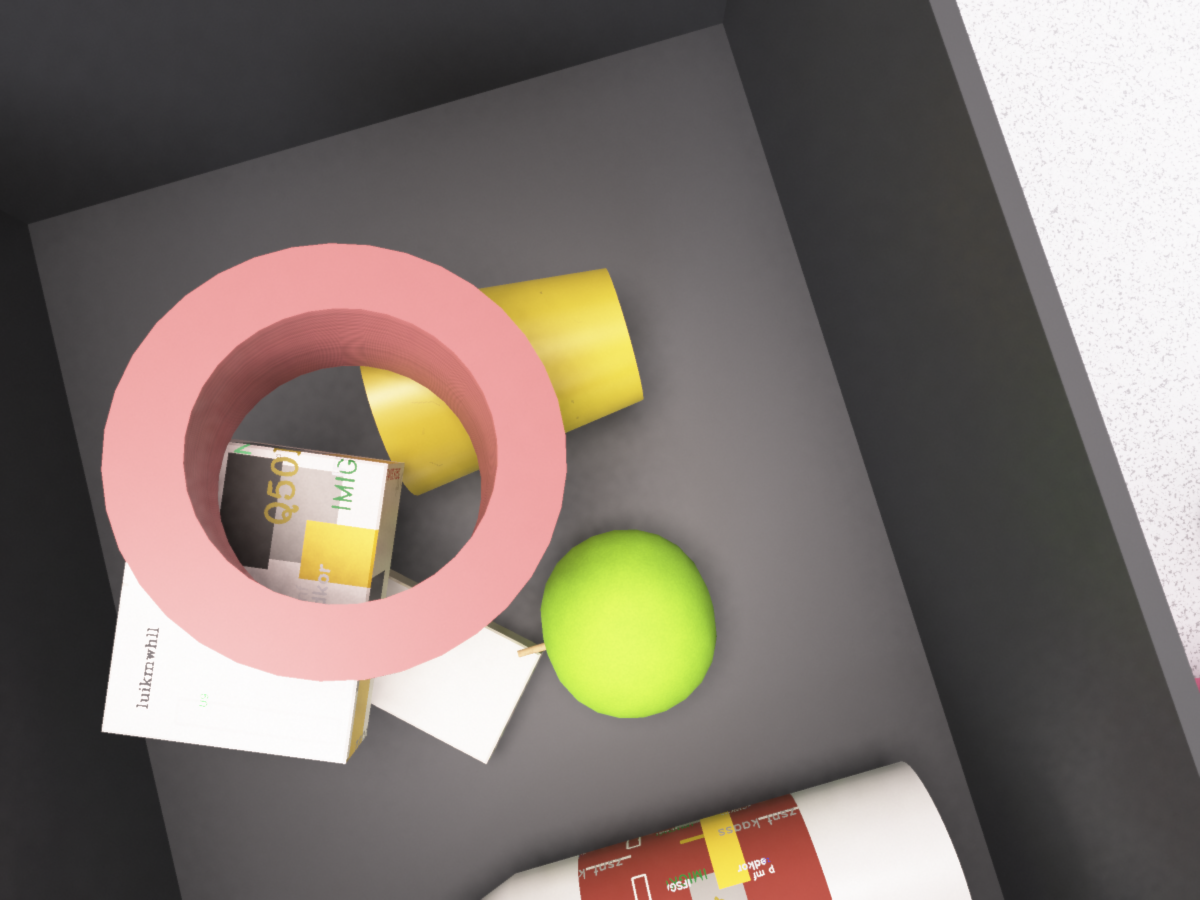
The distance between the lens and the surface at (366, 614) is 9in.
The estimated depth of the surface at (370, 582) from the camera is 11in.
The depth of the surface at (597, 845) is 14in.
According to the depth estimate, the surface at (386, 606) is 9in from the camera.
